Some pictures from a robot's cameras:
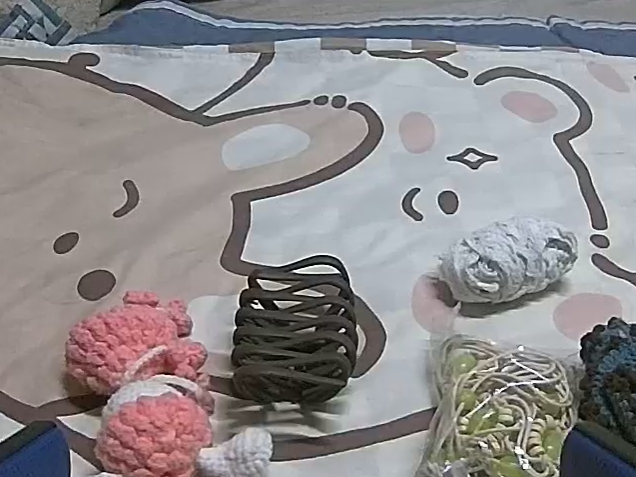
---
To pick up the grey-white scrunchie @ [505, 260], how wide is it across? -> Approximately 48 mm.
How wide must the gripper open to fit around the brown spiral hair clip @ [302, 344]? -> Approximately 64 mm.
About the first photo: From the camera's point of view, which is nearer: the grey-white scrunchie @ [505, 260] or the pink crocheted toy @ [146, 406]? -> The pink crocheted toy.
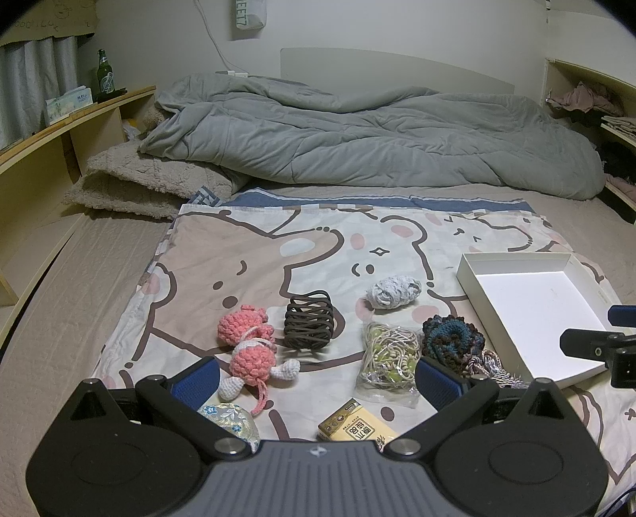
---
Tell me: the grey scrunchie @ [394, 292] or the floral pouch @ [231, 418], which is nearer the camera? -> The floral pouch.
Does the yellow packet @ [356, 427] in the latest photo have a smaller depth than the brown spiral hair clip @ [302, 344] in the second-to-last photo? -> Yes.
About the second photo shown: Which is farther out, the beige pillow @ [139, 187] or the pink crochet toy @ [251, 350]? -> The beige pillow.
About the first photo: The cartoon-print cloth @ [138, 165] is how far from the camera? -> Approximately 536 mm.
